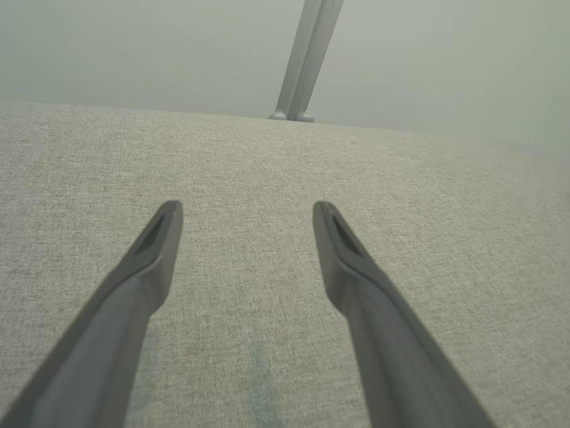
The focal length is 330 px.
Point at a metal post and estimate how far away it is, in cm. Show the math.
Location: (314, 36)
Edges: (295, 35), (329, 44)
Size in pixels = sqrt((329 - 295)**2 + (44 - 35)**2) = 35 px
Physical size ~ 6.7 cm
Depth = focal length * physical size / size in pixels = 330 * 6.7 / 35 = 63.2 cm
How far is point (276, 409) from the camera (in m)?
0.13
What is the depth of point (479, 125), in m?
0.80
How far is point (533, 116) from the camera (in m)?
0.82
